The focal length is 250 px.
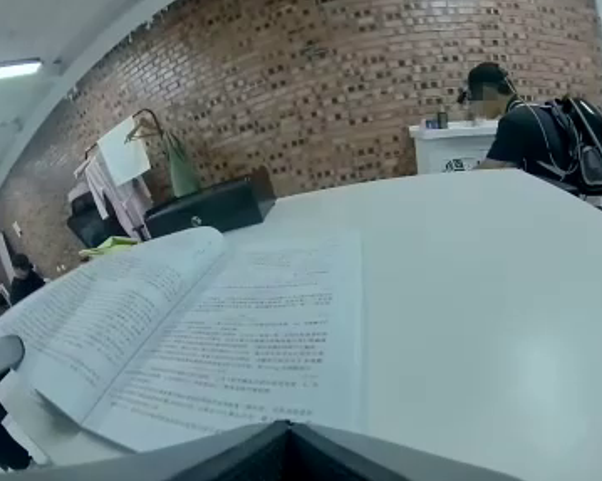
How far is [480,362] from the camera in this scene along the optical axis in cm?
11.0

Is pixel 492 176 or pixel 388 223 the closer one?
pixel 388 223

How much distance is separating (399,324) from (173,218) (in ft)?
1.445

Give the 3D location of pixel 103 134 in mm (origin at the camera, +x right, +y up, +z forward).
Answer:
(-2127, 1268, 2355)

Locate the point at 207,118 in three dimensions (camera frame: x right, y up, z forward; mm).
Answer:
(-798, 1094, 2119)

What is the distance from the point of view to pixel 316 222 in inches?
15.06

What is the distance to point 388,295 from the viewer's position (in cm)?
18.6

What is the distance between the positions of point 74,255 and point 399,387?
194.79 inches

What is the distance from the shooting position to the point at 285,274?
25.4 centimetres

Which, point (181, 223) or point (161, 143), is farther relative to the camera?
point (161, 143)

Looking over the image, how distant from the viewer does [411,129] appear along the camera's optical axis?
1.799 meters

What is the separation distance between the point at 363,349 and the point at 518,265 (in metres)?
0.159

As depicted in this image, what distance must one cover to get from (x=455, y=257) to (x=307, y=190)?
2055 mm

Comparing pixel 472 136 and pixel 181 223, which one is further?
pixel 472 136

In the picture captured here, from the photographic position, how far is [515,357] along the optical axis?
4.13 inches

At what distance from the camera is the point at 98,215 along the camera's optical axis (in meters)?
2.021

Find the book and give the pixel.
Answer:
[192,324]

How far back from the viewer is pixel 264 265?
28.4 cm
